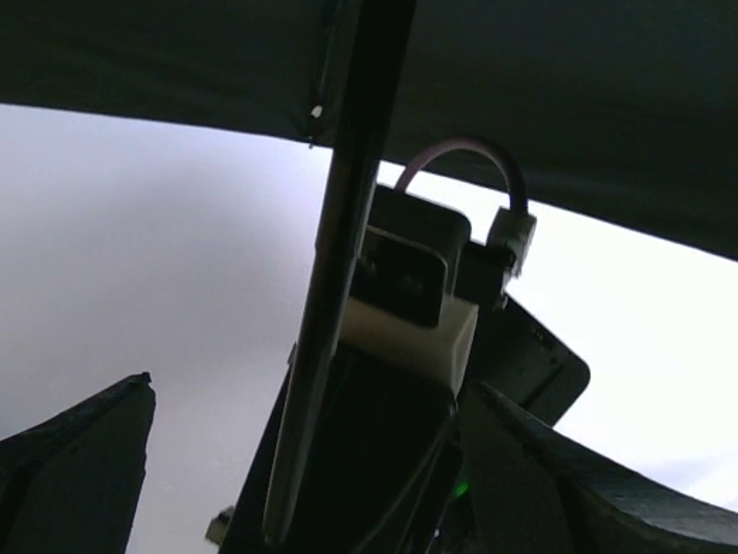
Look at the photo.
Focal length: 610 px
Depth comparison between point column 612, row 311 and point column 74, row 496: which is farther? point column 612, row 311
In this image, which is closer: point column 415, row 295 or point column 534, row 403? point column 415, row 295
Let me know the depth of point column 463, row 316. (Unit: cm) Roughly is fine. 21
